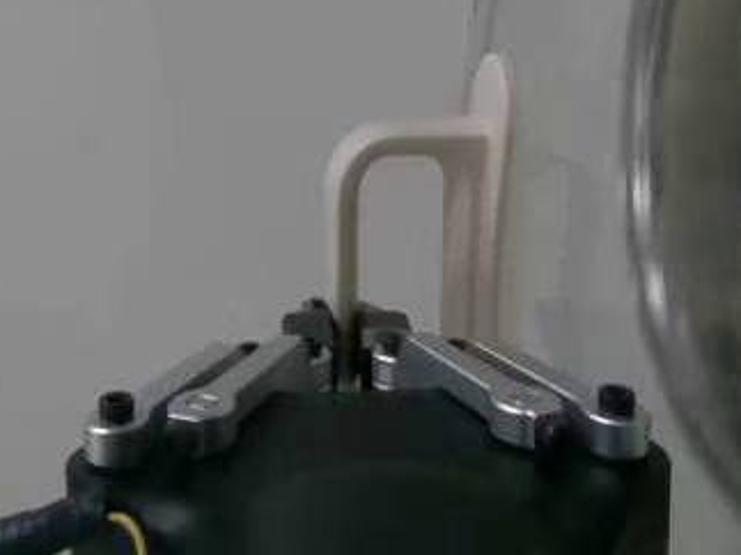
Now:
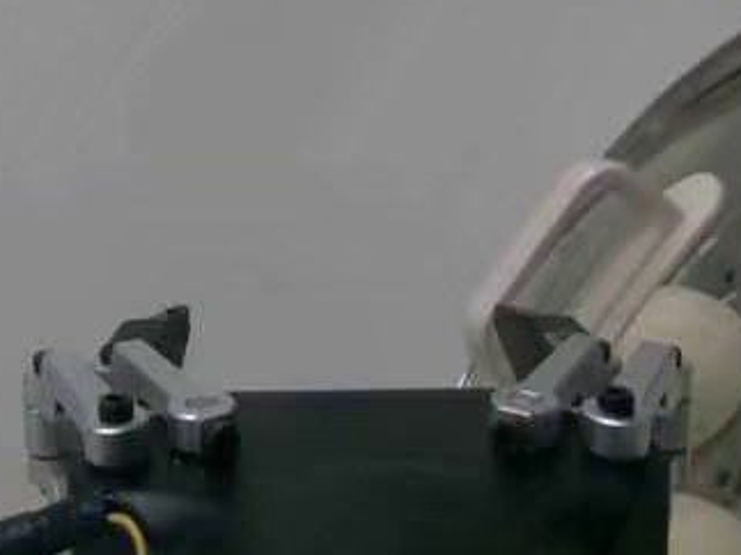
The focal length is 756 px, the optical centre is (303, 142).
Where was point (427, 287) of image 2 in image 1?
[537, 82]
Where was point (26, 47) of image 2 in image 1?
[26, 3]
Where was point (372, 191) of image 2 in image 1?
[439, 4]
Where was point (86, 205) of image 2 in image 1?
[153, 137]
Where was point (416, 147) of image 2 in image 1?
out of view
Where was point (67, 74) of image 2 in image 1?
[78, 13]
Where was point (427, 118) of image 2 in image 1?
out of view
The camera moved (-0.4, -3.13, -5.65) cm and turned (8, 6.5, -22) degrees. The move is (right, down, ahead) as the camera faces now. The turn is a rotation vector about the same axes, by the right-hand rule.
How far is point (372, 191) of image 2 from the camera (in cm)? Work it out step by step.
Match in image 1: (439, 4)
Lens distortion: small
Corrected for the turn = (439, 4) rotated by (-8, -6.5, 22) degrees = (373, 153)
Disparity in y = 153 - 191 = -38 px
Pixels from centre = 153 - 142 = 11 px
Depth = (focal length × move down - pixels from centre × move ahead) / disparity = (756 × (-3.13) - 11 × (-5.65)) / (-38) = (-2366.28 - (-62.15)) / (-38) = -2304.13 / (-38) = 60.6 cm
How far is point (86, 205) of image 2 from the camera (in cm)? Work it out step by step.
Match in image 1: (153, 137)
Lens distortion: small
Corrected for the turn = (153, 137) rotated by (-8, -6.5, 22) degrees = (56, 167)
Disparity in y = 167 - 205 = -38 px
Pixels from centre = 167 - 142 = 25 px
Depth = (focal length × move down - pixels from centre × move ahead) / disparity = (756 × (-3.13) - 25 × (-5.65)) / (-38) = (-2366.28 - (-141.25)) / (-38) = -2225.03 / (-38) = 58.6 cm
